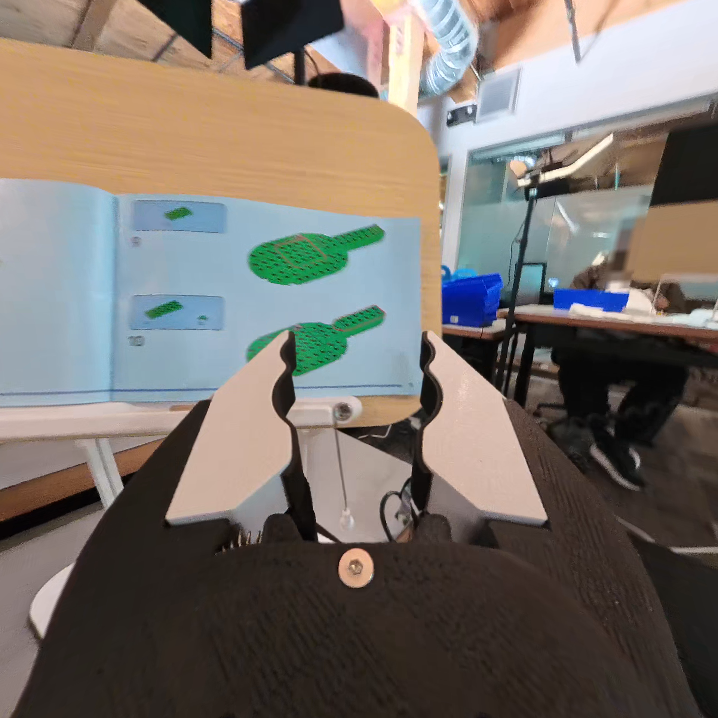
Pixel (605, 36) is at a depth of 2.5 metres.
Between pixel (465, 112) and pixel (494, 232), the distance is 1.3 metres.
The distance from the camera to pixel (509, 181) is 3.3 metres.
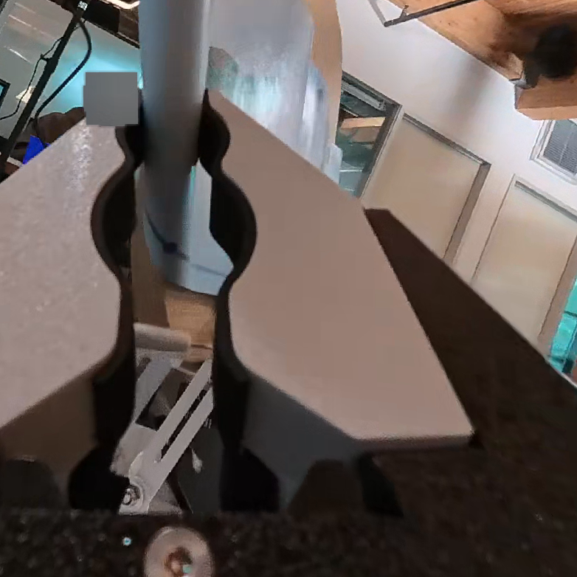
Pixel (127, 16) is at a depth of 1.4 metres.
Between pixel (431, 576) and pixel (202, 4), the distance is 0.1 metres.
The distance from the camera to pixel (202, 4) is 0.1 metres.
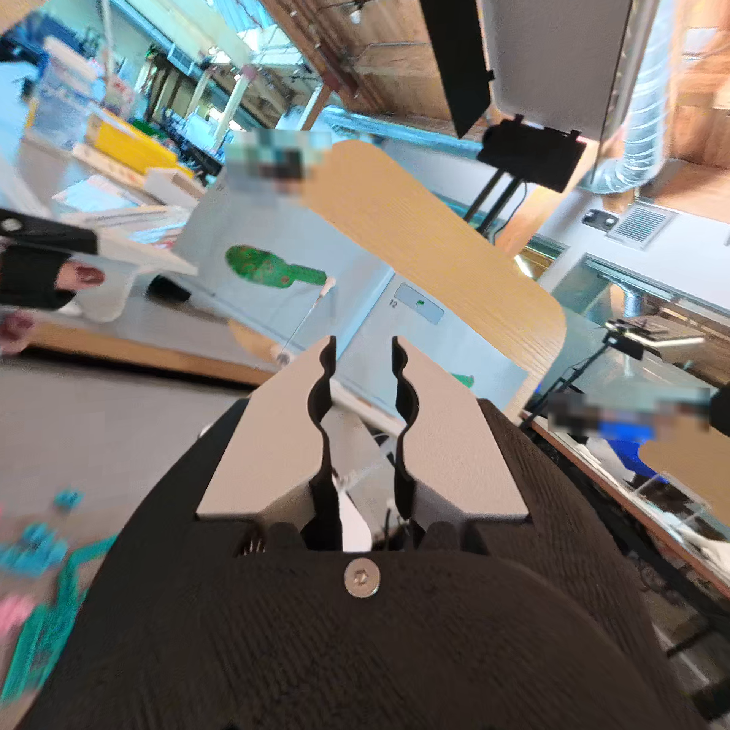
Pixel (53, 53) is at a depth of 0.6 metres.
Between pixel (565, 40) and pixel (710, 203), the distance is 3.9 metres.
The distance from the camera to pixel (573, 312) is 3.4 metres.
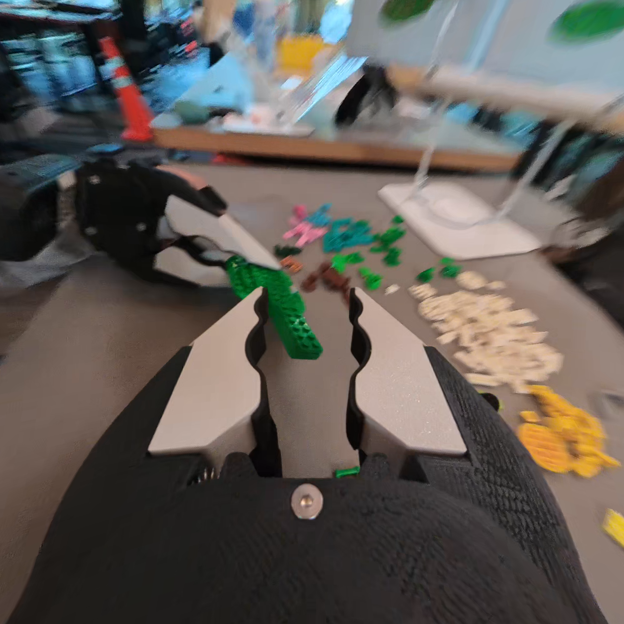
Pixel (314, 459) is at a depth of 0.2 metres.
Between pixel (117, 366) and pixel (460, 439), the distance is 0.2 metres.
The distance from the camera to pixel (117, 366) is 0.2 metres.
